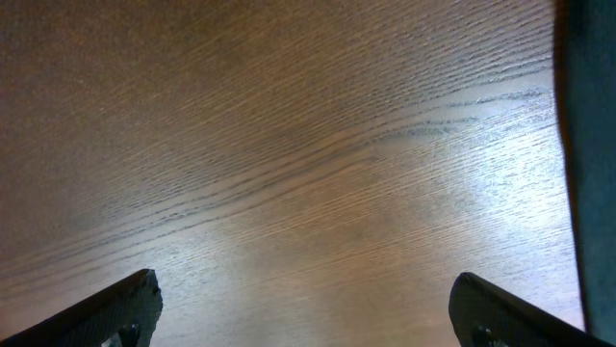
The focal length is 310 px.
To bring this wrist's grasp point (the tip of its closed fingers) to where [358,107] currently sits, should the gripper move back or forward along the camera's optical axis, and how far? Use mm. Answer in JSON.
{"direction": "forward", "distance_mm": 87}

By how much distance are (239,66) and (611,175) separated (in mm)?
233

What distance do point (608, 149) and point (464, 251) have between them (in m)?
0.106

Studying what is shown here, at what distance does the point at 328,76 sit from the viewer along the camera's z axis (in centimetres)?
17.4

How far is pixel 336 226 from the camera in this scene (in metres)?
0.227

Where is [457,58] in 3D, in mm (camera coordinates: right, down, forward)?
(81, -61, 165)

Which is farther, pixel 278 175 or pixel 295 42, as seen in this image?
pixel 278 175

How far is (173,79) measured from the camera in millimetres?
178

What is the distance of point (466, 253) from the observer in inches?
9.25

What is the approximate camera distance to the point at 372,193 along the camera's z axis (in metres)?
0.211

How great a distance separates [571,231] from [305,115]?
0.677 feet

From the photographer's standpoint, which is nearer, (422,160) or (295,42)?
(295,42)

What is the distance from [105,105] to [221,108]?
0.072 metres

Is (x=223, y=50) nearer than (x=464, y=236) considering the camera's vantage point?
Yes

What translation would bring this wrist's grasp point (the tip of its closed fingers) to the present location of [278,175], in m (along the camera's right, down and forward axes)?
(-0.018, -0.033, 0.113)

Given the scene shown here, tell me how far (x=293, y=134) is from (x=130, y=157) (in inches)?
4.34

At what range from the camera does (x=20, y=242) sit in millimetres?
252

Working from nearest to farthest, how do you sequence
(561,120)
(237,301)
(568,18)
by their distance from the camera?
1. (568,18)
2. (561,120)
3. (237,301)

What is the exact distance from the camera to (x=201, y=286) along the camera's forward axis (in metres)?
0.268

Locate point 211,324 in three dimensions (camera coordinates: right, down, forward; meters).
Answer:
(-0.089, 0.144, 0.296)

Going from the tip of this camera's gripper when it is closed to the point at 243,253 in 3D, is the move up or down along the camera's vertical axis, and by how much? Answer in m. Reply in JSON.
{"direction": "down", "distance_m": 0.029}

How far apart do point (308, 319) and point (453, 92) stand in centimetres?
22.5

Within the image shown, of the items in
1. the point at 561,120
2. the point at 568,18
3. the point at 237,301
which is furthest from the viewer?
the point at 237,301

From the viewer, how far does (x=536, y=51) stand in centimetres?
16.2

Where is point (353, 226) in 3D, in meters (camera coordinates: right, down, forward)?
(0.035, 0.039, 0.227)

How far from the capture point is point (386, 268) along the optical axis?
24.6 centimetres

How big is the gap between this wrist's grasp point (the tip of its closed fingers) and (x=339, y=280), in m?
0.173
